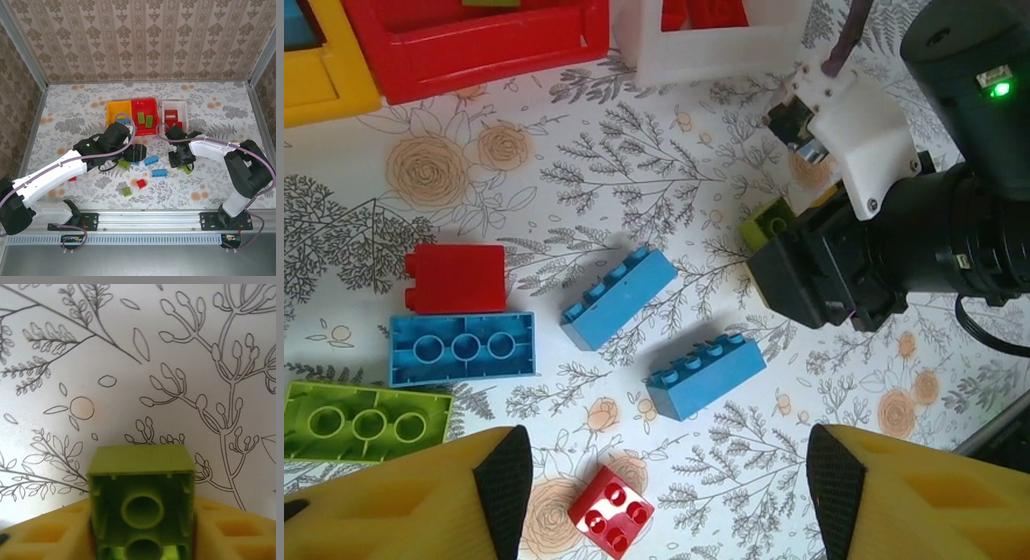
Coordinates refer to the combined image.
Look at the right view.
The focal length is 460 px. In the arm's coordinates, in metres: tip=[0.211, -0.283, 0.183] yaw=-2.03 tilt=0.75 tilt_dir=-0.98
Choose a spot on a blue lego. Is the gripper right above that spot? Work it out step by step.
Blue lego: at (706, 376)
Spot straight below the gripper: (537, 396)
Offset right in the image: about 0.086 m
Offset up in the image: about 0.009 m
Image right, in the arm's axes = (cos(yaw), sin(yaw)) = (cos(-2.03), sin(-2.03)) = (-0.443, -0.896)
Image up, in the arm's axes = (-sin(yaw), cos(yaw)) = (0.896, -0.443)
Move = offset right * image right + offset up * image up = 0.086 * (-0.443, -0.896) + 0.009 * (0.896, -0.443) = (-0.030, -0.081) m
New position = tip + move = (0.211, -0.283) + (-0.030, -0.081) = (0.181, -0.364) m
Distance to move = sqrt((-0.030)^2 + (-0.081)^2) = 0.086 m
Lined up (within 0.02 m)? 0.086 >= 0.02, so no
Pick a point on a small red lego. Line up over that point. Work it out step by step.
Small red lego: at (611, 509)
Spot straight below the gripper: (537, 396)
Offset right in the image: about 0.036 m
Offset up in the image: about -0.058 m
Image right, in the arm's axes = (cos(yaw), sin(yaw)) = (cos(-2.03), sin(-2.03)) = (-0.443, -0.896)
Image up, in the arm's axes = (-sin(yaw), cos(yaw)) = (0.896, -0.443)
Move = offset right * image right + offset up * image up = 0.036 * (-0.443, -0.896) + (-0.058) * (0.896, -0.443) = (-0.068, -0.007) m
New position = tip + move = (0.211, -0.283) + (-0.068, -0.007) = (0.143, -0.290) m
Distance to move = sqrt((-0.068)^2 + (-0.007)^2) = 0.068 m
Lined up already (within 0.02 m)? 0.068 >= 0.02, so no
